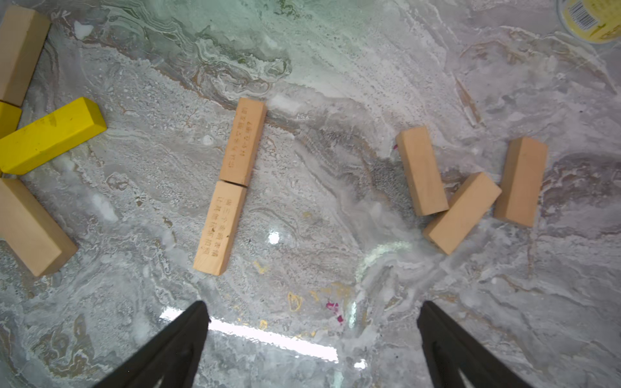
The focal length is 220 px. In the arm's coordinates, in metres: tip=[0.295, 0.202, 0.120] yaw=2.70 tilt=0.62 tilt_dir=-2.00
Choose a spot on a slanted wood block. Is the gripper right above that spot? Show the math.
Slanted wood block: at (527, 154)
Spot straight below the gripper: (312, 267)
Error right in the image ≈ 0.197 m
Error up in the image ≈ 0.099 m
Image right, in the arm's axes = (cos(yaw), sin(yaw)) = (cos(2.70), sin(2.70)) = (-0.904, 0.427)
Image up, in the arm's axes = (-sin(yaw), cos(yaw)) = (-0.427, -0.904)
Move = error right × image right + error up × image up = 0.197 × (-0.904, 0.427) + 0.099 × (-0.427, -0.904) = (-0.220, -0.005) m
Goal = tip + move = (0.295, 0.202) + (-0.220, -0.005) = (0.075, 0.197) m
Length of the move = √((-0.220)² + (-0.005)²) = 0.220 m
Lined up (within 0.02 m)? 0.220 ≥ 0.02, so no
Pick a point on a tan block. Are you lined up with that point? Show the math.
Tan block: at (240, 154)
Spot straight below the gripper: (312, 267)
Error right in the image ≈ -0.067 m
Error up in the image ≈ 0.095 m
Image right, in the arm's axes = (cos(yaw), sin(yaw)) = (cos(2.70), sin(2.70)) = (-0.904, 0.427)
Image up, in the arm's axes = (-sin(yaw), cos(yaw)) = (-0.427, -0.904)
Move = error right × image right + error up × image up = -0.067 × (-0.904, 0.427) + 0.095 × (-0.427, -0.904) = (0.020, -0.114) m
Goal = tip + move = (0.295, 0.202) + (0.020, -0.114) = (0.315, 0.088) m
Length of the move = √(0.020² + (-0.114)²) = 0.116 m
Lined up (within 0.02 m)? 0.116 ≥ 0.02, so no
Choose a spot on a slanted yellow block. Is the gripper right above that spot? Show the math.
Slanted yellow block: at (72, 124)
Spot straight below the gripper: (312, 267)
Error right in the image ≈ -0.224 m
Error up in the image ≈ 0.119 m
Image right, in the arm's axes = (cos(yaw), sin(yaw)) = (cos(2.70), sin(2.70)) = (-0.904, 0.427)
Image up, in the arm's axes = (-sin(yaw), cos(yaw)) = (-0.427, -0.904)
Move = error right × image right + error up × image up = -0.224 × (-0.904, 0.427) + 0.119 × (-0.427, -0.904) = (0.152, -0.203) m
Goal = tip + move = (0.295, 0.202) + (0.152, -0.203) = (0.447, -0.001) m
Length of the move = √(0.152² + (-0.203)²) = 0.254 m
Lined up (within 0.02 m)? 0.254 ≥ 0.02, so no
